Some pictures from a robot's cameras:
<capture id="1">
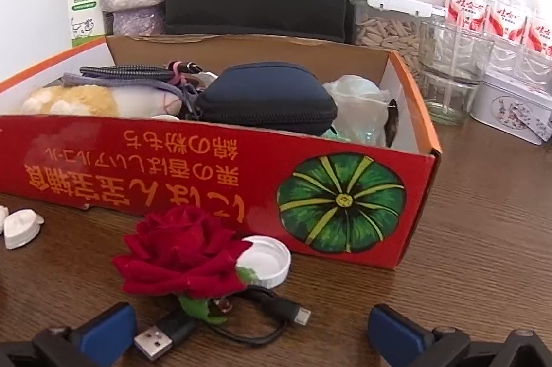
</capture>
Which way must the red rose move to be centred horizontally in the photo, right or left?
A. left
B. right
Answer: B
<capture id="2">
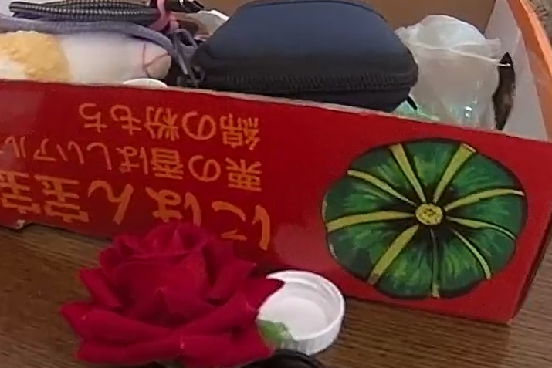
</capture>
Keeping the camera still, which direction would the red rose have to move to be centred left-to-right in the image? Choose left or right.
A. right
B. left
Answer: A
